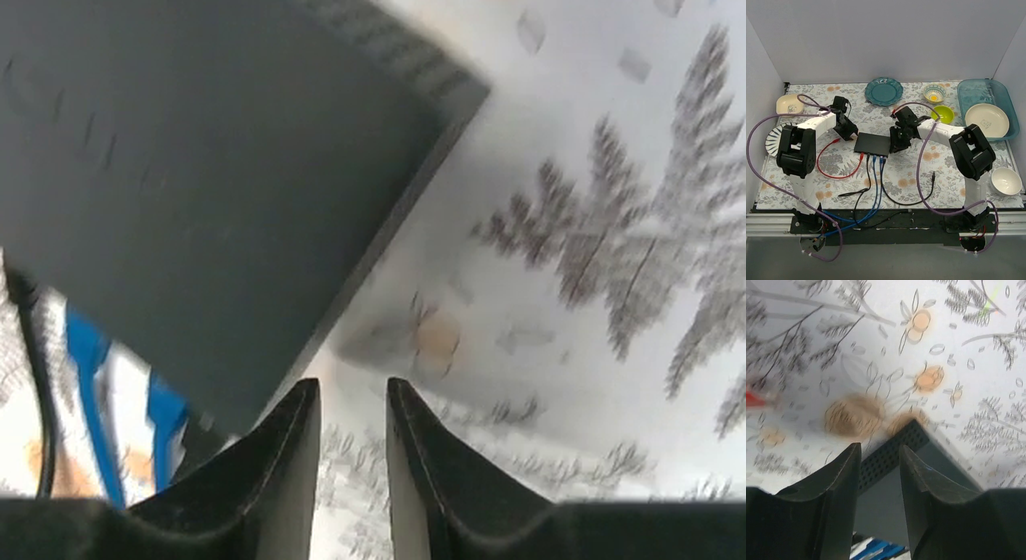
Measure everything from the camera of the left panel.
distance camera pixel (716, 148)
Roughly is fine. 0.11 meters.
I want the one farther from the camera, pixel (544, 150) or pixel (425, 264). Pixel (425, 264).
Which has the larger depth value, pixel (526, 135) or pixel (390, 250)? Pixel (390, 250).
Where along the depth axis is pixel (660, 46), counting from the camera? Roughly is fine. 0.10 meters.
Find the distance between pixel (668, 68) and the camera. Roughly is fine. 0.11 meters.
